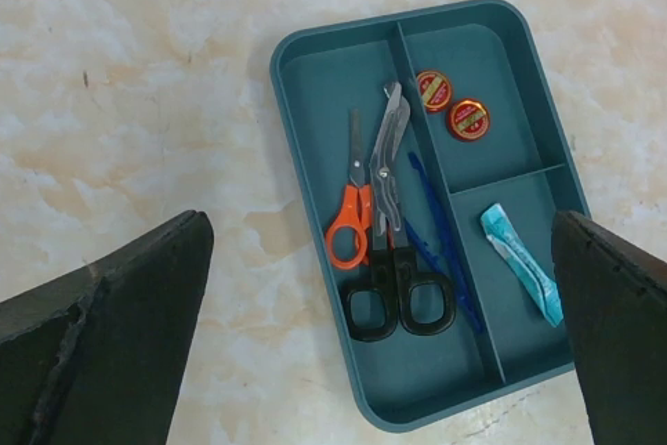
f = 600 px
the teal tray located at (423, 377) left/right of gripper = right
the scissors located at (354, 219) left/right of gripper = left
the teal packet located at (537, 282) left/right of gripper = right
forward gap from the gripper tips along the gripper's pointing direction to the teal tray located at (423, 377) (cm) = 3.4
